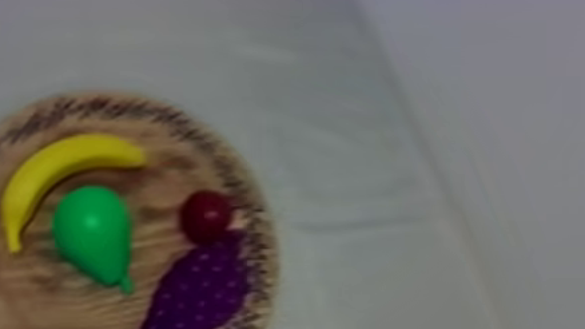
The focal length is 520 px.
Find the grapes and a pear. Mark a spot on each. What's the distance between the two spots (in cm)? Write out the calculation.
Grapes: pixel (192, 298), depth ≈ 38.9 cm
Pear: pixel (94, 234), depth ≈ 37.2 cm
Gap across the image ≈ 9.1 cm
Depth gap = 38.9 − 37.2 = 1.7 cm
Distance = √(gap across the image² + depth gap²) = √(9.1² + 1.7²) = 9.3 cm
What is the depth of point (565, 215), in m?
0.528
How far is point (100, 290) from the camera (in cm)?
40.0
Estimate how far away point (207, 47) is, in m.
0.540
